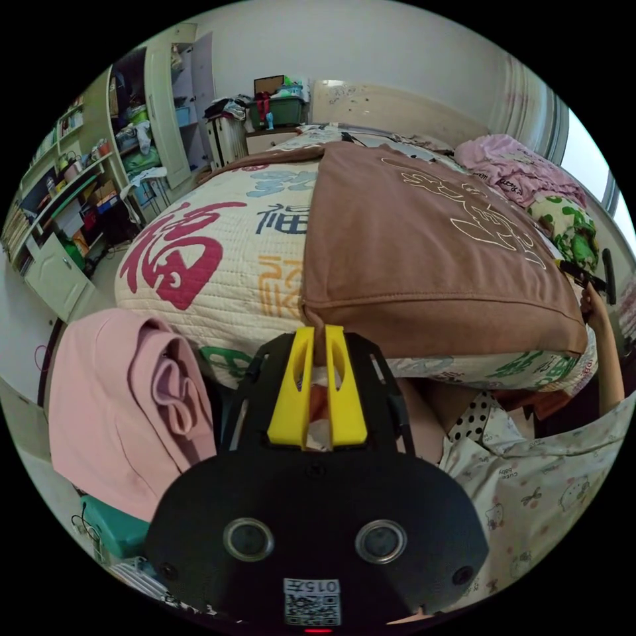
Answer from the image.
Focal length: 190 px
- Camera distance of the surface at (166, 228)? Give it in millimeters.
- 218 millimeters or so.
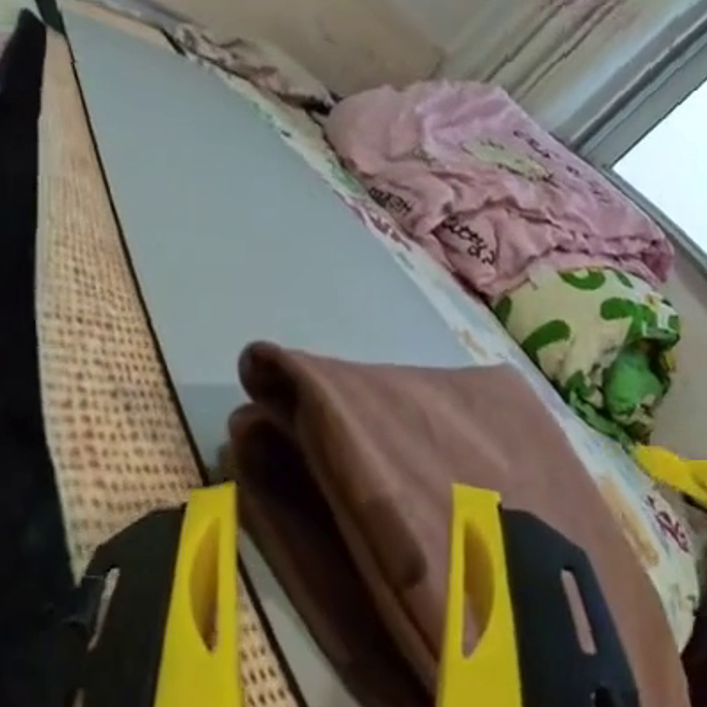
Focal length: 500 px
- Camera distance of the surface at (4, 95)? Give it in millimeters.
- 455 millimeters or so.
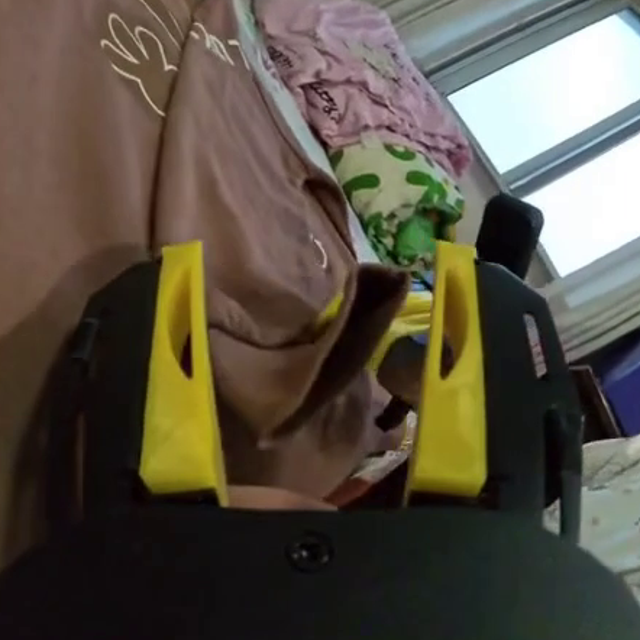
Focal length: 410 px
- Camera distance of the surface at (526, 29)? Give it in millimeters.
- 2235 millimeters or so.
